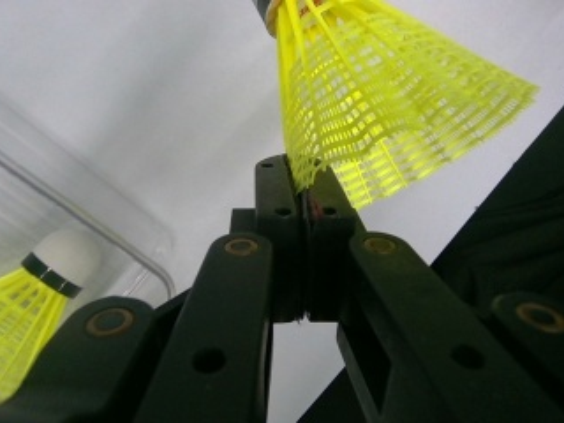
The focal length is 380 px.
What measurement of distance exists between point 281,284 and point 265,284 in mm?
21

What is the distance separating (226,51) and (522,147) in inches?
7.56

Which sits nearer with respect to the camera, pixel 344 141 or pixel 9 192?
pixel 344 141

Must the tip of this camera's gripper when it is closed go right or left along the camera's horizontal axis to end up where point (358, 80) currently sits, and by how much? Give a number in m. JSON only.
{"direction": "right", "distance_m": 0.017}

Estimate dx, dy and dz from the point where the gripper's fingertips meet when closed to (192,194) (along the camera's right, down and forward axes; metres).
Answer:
(-0.046, -0.004, 0.084)

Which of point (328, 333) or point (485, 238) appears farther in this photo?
point (485, 238)

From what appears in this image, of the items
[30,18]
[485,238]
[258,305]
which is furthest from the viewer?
[485,238]

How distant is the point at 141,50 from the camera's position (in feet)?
0.571

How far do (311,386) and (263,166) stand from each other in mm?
163

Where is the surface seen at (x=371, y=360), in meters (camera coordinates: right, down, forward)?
(0.018, 0.030, 0.077)

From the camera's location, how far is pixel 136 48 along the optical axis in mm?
173

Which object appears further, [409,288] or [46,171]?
[46,171]

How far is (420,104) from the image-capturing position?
3.70 inches

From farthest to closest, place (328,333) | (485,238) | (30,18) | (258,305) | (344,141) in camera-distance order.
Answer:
(485,238)
(328,333)
(30,18)
(344,141)
(258,305)

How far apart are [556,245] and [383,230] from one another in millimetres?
207

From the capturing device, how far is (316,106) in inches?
3.77

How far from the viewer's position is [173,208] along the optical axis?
0.190m

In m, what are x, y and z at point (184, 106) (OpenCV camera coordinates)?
(-0.047, -0.051, 0.184)

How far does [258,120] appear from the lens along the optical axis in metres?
0.195

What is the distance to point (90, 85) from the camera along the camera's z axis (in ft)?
0.559

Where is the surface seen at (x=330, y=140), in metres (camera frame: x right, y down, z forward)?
(0.012, -0.017, 0.094)

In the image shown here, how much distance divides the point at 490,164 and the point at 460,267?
123mm

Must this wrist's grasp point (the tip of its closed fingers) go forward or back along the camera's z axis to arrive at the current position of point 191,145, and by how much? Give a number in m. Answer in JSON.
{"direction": "forward", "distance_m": 0.080}

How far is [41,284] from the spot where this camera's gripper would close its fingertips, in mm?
111

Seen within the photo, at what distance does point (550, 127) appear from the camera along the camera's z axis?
31.7 cm

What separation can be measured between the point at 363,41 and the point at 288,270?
61 millimetres

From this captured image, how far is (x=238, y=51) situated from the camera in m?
0.187
